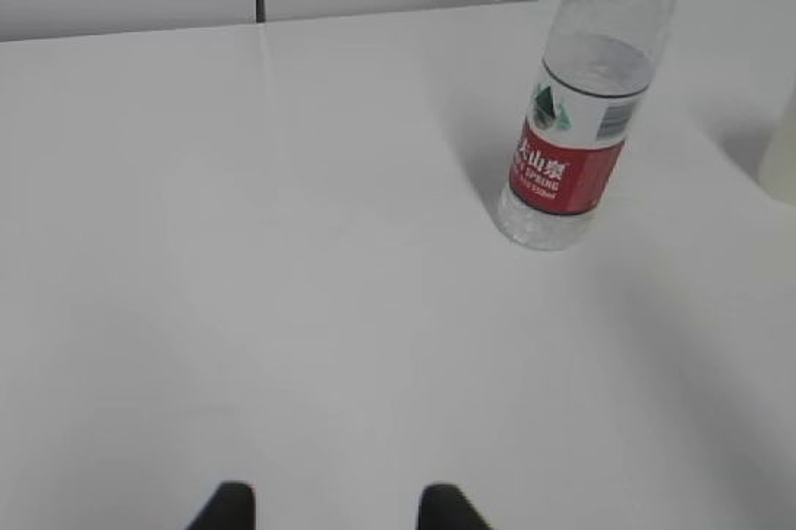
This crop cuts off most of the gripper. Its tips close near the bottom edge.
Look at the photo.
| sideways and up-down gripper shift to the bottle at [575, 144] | Right: 5.4 inches, up: 0.9 inches. |
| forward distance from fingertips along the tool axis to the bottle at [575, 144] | 12.6 inches. |
